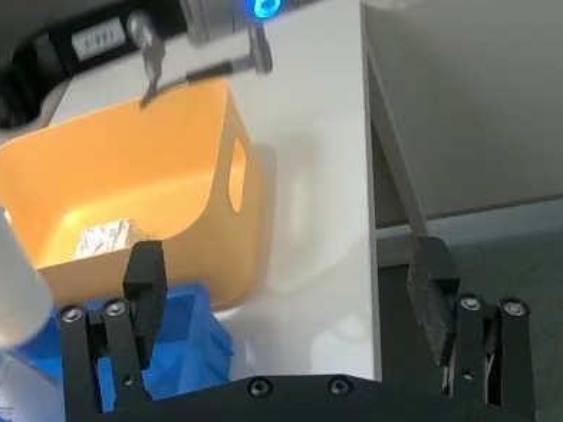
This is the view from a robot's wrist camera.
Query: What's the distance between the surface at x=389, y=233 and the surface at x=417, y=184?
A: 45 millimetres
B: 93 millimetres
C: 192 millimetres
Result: C
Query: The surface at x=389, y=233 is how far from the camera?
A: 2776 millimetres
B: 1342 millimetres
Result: B
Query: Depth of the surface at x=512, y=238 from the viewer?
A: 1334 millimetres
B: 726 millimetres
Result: A
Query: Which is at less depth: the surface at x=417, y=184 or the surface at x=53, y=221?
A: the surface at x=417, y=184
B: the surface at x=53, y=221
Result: B
